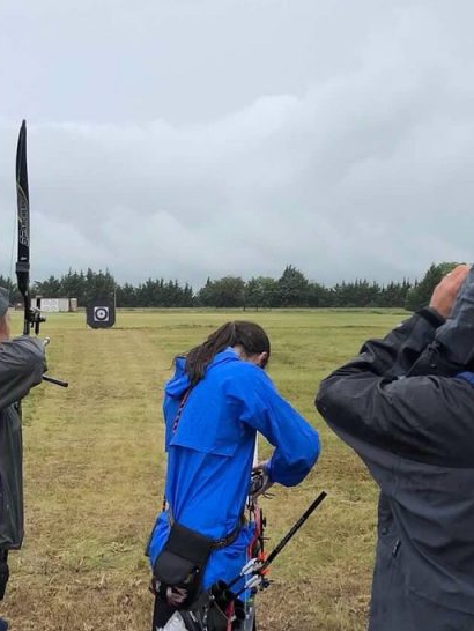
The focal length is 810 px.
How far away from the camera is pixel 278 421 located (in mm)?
3238

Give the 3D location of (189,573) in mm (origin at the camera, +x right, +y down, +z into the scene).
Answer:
(-190, 1025, 3151)

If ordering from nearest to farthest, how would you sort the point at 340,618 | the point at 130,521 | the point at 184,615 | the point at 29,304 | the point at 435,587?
the point at 435,587, the point at 184,615, the point at 29,304, the point at 340,618, the point at 130,521

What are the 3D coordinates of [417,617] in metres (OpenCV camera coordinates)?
(0.49, 0.82, 2.13)

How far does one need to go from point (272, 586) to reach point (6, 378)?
14.3 ft

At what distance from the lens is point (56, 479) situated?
11.4 m

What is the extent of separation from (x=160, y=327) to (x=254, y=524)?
58.4 m

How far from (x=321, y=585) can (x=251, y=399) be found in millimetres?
4427

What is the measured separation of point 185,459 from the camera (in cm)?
324

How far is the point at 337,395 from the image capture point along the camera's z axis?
7.65 feet

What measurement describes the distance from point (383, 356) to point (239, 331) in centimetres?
104

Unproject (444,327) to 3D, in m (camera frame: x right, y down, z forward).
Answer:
(0.58, 0.04, 2.24)

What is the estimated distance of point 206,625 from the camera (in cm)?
316

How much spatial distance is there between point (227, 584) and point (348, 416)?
4.36 feet

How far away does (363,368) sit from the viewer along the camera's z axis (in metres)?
2.52

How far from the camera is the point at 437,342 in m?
2.27

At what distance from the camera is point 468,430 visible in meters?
2.01

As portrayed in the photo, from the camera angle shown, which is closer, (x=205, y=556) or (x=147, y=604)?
(x=205, y=556)

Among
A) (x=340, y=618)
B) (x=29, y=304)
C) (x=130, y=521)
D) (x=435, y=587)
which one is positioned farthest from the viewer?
(x=130, y=521)

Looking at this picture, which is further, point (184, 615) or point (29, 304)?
point (29, 304)

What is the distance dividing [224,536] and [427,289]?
1.72 meters

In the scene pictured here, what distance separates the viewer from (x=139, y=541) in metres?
8.38

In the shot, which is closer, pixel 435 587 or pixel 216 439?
pixel 435 587
